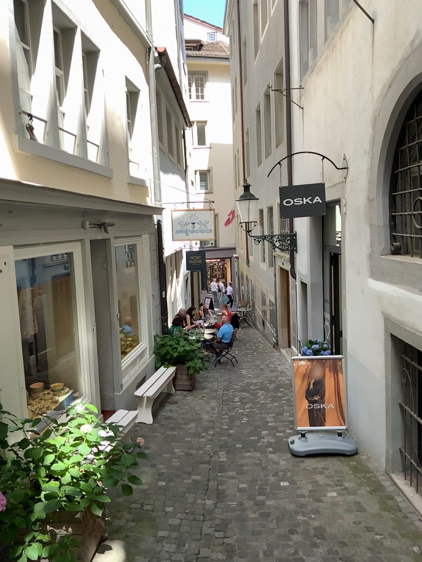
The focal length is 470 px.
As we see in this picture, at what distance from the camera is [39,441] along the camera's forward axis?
3424mm

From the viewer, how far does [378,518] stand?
13.3 feet

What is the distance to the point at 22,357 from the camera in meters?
4.13

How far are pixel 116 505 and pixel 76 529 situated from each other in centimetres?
93

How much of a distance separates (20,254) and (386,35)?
3.75m

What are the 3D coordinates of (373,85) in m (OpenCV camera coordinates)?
(1.49, -1.79, 4.32)

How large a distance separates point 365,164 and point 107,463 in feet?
12.1

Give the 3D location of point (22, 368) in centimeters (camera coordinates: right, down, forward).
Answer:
(-165, 78, 408)

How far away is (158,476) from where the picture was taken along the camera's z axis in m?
4.97

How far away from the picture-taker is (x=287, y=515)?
4.17 meters

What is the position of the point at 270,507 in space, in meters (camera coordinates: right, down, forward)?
(0.54, 2.11, 4.33)

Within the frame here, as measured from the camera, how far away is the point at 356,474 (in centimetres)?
489

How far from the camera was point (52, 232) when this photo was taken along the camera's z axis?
186 inches

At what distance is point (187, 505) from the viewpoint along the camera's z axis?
441cm

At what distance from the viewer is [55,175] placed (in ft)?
15.5
